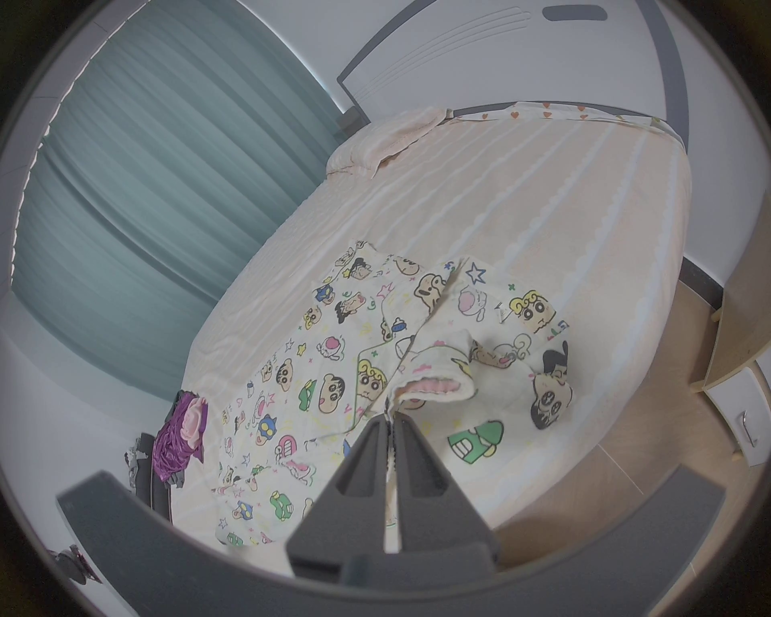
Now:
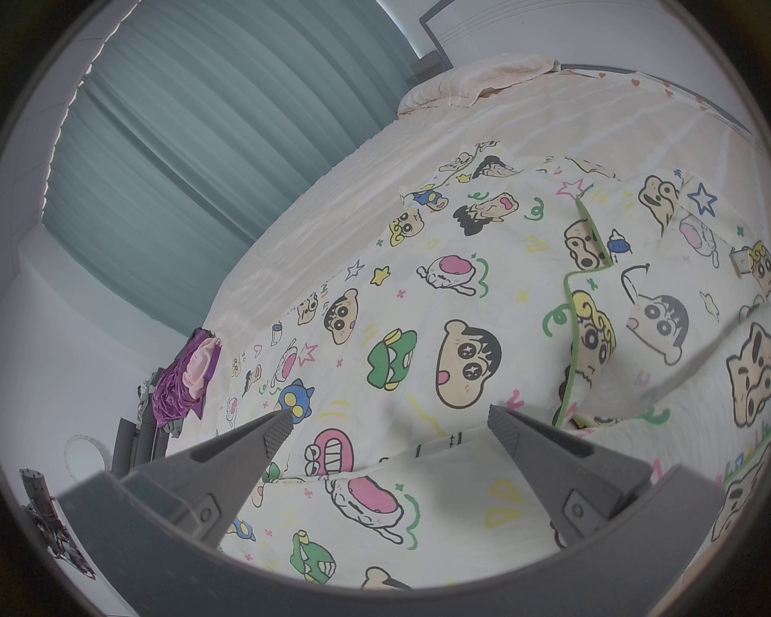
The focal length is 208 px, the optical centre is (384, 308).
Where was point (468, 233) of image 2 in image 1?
[339, 321]
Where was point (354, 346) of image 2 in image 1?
[292, 391]
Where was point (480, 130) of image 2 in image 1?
[366, 218]
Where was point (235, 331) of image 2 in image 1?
[217, 390]
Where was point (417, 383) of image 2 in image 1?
[313, 405]
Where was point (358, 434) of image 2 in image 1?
[297, 434]
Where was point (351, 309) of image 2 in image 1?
[289, 370]
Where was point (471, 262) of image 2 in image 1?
[339, 340]
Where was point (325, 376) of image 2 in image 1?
[280, 409]
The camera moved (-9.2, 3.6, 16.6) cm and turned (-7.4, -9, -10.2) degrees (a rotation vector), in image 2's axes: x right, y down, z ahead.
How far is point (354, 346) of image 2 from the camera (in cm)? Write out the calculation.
In image 1: (292, 391)
Lens distortion: too large to triangulate
Estimated depth ≈ 18.0 cm
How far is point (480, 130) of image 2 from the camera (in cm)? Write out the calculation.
In image 1: (366, 218)
Lens distortion: too large to triangulate
Estimated depth ≈ 27.1 cm
